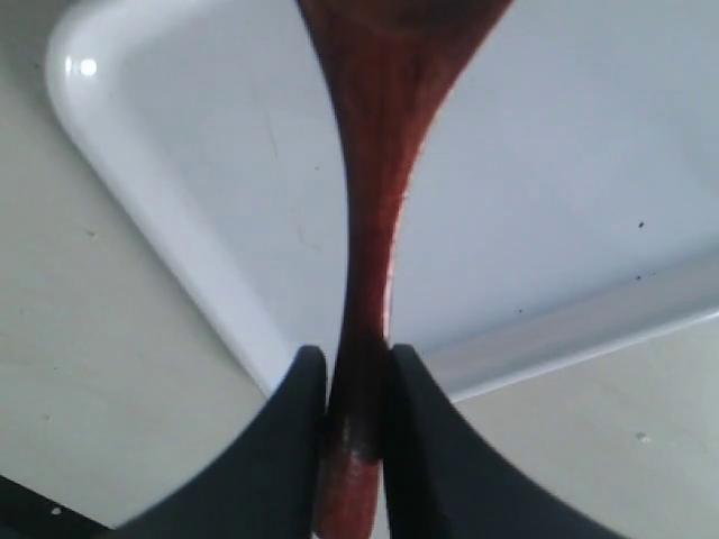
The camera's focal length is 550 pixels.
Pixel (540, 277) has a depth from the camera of 0.21 m.
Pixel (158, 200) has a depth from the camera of 0.20 m.
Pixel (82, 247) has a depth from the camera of 0.21 m.
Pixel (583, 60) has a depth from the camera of 0.18 m.
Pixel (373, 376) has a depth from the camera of 0.10 m.
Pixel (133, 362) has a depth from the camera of 0.24 m.
